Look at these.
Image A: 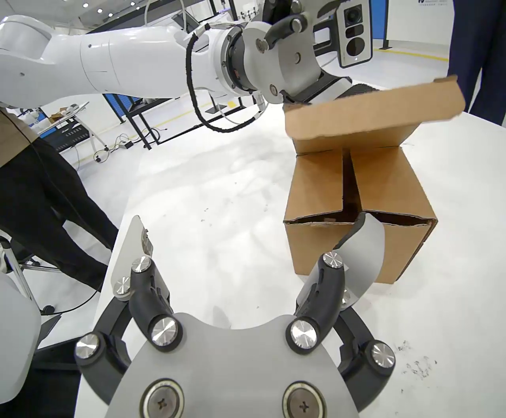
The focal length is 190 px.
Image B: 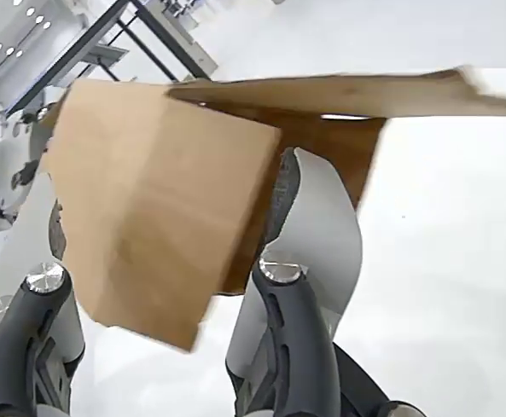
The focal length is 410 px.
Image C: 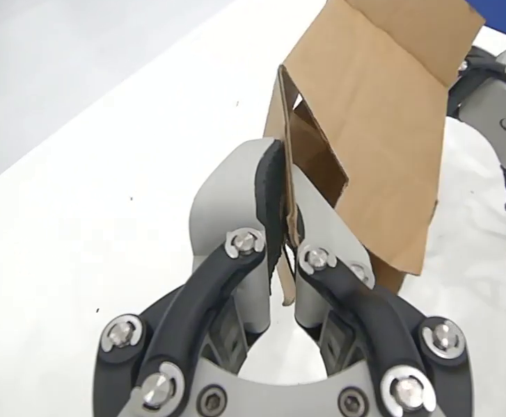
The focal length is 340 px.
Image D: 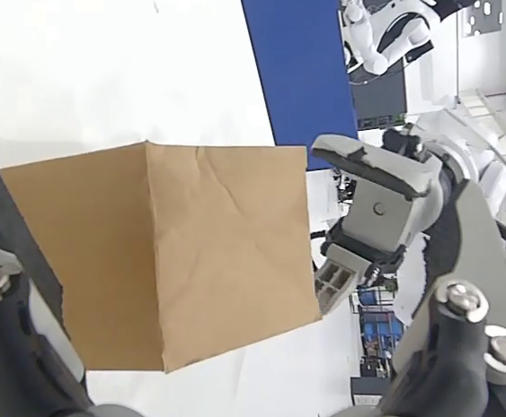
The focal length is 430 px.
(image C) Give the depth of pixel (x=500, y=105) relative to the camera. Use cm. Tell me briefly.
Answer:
I'd estimate 17.4 centimetres.
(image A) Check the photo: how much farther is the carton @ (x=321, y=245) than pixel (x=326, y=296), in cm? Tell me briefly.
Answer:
About 7.2 centimetres.
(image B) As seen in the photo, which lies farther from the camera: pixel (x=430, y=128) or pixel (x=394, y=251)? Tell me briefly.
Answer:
Pixel (x=430, y=128) is further away.
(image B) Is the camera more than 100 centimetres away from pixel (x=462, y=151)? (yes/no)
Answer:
No.
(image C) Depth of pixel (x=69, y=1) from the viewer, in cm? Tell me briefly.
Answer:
Somewhere near 167.4 centimetres.
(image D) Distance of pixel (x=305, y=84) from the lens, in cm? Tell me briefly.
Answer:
118.7 centimetres, roughly.
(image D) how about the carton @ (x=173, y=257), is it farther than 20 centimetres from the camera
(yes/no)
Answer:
No.
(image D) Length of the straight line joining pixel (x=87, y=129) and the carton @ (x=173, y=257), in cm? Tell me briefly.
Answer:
About 12.6 centimetres apart.
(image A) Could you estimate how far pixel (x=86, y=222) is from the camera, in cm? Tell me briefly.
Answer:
Around 82.7 centimetres.
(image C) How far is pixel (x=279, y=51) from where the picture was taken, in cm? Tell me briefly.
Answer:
I'd estimate 47.8 centimetres.
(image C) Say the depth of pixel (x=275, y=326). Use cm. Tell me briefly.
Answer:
30.1 centimetres.
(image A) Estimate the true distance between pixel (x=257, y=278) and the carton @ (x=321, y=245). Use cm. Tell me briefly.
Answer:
approx 8.2 centimetres
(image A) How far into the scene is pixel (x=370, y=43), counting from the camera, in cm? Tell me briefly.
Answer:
Pixel (x=370, y=43) sits about 17.4 centimetres away.
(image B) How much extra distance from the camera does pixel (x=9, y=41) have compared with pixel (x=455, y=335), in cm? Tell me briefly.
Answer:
About 472.9 centimetres further away.
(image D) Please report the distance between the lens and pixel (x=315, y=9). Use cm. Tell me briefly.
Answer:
Close to 105.1 centimetres.
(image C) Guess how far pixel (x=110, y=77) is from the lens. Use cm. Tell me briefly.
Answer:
Looks like 142.0 centimetres.
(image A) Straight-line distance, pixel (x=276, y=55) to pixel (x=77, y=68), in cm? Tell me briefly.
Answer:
About 29.2 centimetres.
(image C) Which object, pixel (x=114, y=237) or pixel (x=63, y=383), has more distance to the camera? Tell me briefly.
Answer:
Pixel (x=114, y=237).
